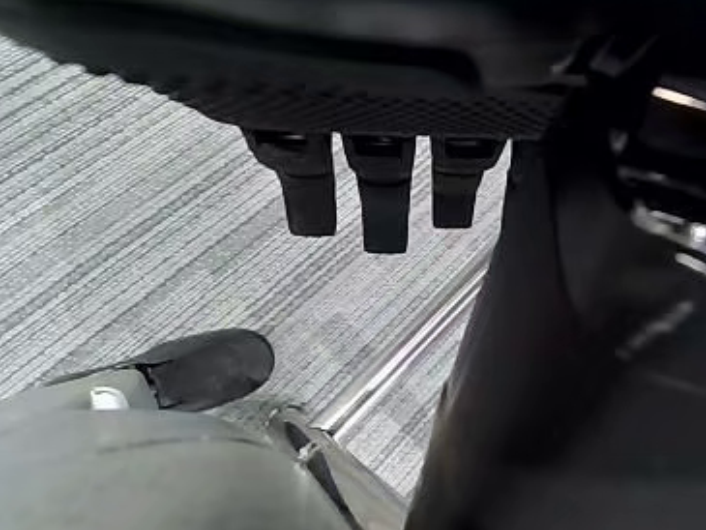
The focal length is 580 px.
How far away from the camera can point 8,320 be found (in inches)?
23.04

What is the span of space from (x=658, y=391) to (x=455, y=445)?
0.036m

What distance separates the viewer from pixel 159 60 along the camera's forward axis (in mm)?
67

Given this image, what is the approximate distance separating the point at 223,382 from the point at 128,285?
12.8 centimetres

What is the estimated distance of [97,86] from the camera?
60.8 cm

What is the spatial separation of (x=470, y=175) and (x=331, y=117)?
0.054 metres

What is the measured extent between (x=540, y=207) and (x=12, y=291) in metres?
0.608

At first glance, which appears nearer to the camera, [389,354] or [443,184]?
[443,184]

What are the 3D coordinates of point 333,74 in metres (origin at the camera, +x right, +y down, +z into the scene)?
(-0.002, -0.022, 0.067)

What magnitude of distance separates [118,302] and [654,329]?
0.597m

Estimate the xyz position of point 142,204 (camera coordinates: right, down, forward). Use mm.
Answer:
(-199, -60, 612)

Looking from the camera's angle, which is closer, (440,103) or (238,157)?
(440,103)

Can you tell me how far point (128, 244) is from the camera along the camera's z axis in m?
0.607

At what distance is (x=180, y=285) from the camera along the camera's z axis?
616 millimetres

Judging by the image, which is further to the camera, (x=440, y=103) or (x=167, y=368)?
(x=167, y=368)

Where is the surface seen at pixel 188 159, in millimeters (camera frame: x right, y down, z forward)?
(-160, -106, 623)

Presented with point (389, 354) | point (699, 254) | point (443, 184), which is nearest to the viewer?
point (699, 254)

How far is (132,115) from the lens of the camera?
614 millimetres

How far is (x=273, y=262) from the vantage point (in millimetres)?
635

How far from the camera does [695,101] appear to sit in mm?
54

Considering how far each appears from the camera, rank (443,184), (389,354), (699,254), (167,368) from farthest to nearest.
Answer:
(389,354) → (167,368) → (443,184) → (699,254)

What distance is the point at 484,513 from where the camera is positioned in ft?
0.276
